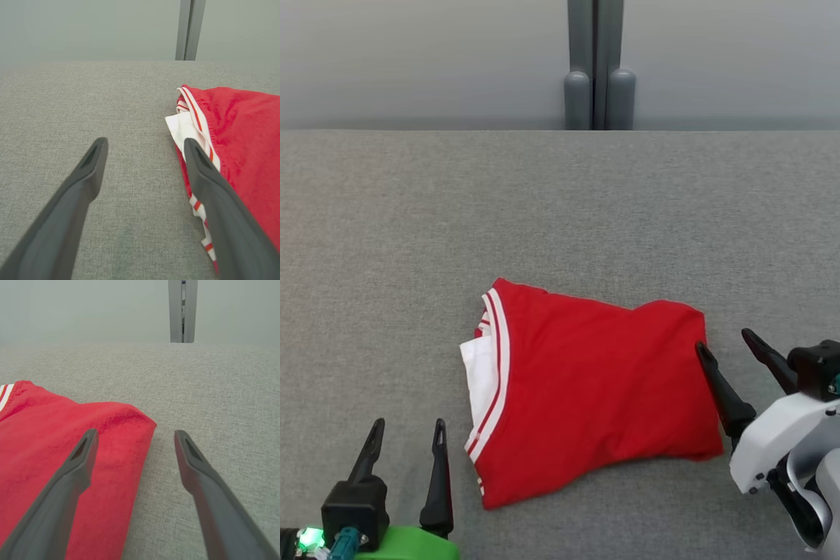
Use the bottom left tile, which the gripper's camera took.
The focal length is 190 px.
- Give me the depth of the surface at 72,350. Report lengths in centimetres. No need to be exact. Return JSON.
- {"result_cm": 38}
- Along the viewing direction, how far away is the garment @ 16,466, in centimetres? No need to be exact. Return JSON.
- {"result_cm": 14}
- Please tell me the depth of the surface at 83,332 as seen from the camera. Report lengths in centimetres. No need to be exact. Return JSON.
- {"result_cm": 71}
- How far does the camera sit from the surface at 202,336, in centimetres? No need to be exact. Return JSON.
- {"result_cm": 59}
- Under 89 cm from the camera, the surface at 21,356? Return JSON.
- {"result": true}
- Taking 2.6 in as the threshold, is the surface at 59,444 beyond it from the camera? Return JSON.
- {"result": true}
